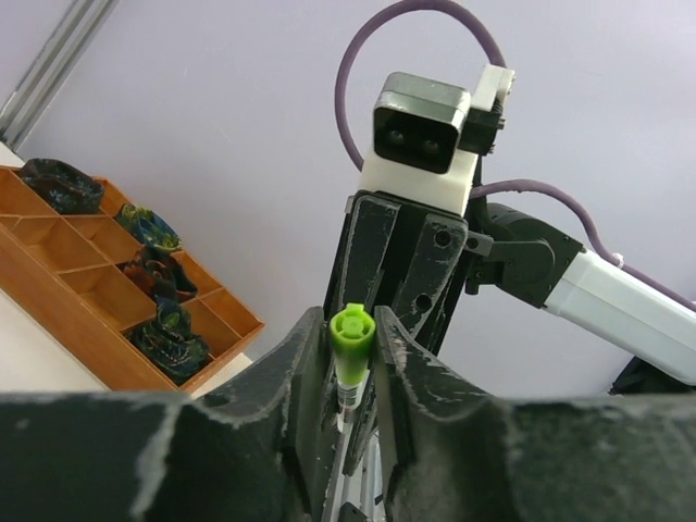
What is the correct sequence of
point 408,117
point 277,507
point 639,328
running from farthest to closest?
point 639,328, point 408,117, point 277,507

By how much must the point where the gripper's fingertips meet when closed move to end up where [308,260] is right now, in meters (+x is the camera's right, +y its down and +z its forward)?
(-0.073, -0.019, 0.539)

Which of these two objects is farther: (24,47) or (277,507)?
(24,47)

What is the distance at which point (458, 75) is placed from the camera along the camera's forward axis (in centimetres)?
62.9

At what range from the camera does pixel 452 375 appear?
88 millimetres

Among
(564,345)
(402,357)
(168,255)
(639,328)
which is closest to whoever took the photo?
(402,357)

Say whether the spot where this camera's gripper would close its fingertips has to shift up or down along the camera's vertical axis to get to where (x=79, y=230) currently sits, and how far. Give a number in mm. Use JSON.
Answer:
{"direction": "up", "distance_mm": 57}

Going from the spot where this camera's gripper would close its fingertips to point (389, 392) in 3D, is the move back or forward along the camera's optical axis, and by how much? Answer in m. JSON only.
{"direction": "back", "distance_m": 0.071}

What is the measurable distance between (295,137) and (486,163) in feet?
0.978

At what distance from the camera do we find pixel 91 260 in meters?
0.491

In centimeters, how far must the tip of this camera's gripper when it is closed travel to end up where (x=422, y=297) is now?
6.4

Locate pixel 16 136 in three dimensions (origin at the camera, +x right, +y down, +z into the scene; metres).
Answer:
(-0.545, -0.199, 0.676)

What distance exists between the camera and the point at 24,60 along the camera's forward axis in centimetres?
63.4

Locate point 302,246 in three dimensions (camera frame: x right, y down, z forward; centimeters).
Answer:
(-8.3, -2.2, 68.5)

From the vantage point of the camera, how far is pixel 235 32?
0.642 meters

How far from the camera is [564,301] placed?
0.314m

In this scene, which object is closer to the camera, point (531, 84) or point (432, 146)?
point (432, 146)

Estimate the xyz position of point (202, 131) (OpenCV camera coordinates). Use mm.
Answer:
(-240, -204, 668)

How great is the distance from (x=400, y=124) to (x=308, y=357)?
5.25 inches

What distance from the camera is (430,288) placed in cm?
20.2

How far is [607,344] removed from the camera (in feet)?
2.241

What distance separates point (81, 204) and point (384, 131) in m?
0.468

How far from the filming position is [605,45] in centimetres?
61.2

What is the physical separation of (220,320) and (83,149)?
38.6 centimetres

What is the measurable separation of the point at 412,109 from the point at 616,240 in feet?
1.975

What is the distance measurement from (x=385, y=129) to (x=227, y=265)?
54.5cm

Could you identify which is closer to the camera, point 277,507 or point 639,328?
point 277,507
